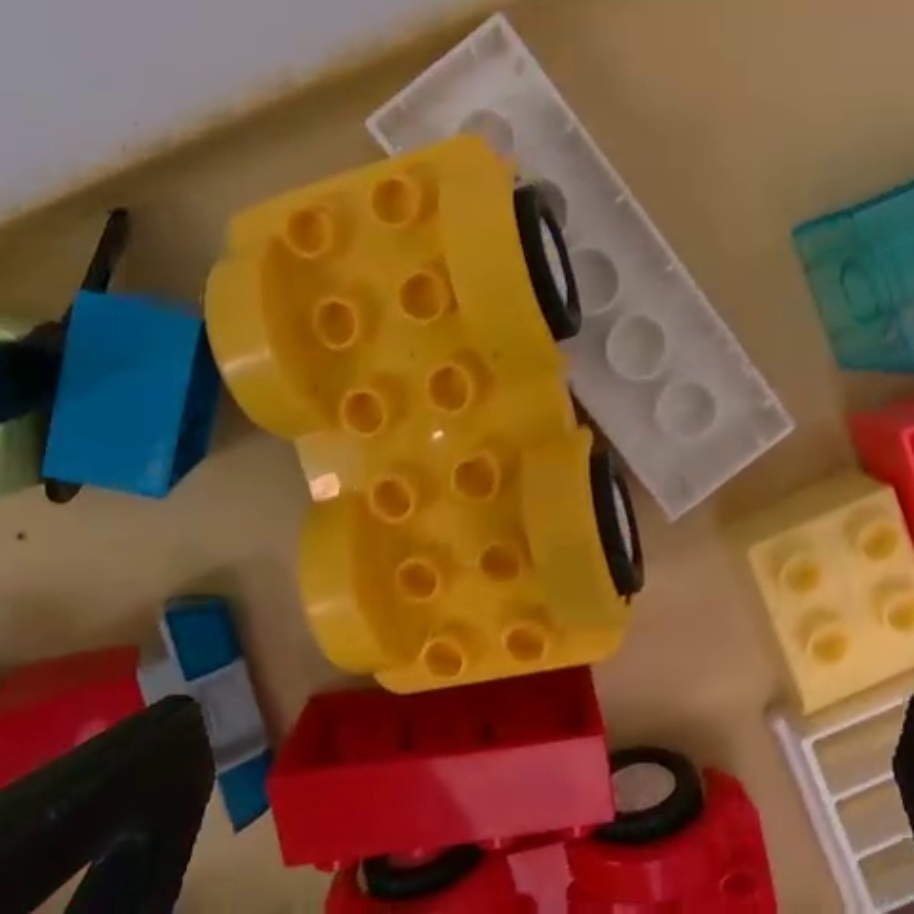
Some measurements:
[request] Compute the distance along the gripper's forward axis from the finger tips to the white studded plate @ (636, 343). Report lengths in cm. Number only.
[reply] 7.8
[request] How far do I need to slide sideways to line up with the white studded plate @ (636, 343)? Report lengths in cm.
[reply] right by 1.7
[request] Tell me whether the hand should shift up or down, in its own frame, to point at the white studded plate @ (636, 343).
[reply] up
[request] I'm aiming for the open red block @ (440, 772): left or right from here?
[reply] left
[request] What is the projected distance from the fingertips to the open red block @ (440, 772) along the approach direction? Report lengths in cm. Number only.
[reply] 3.1
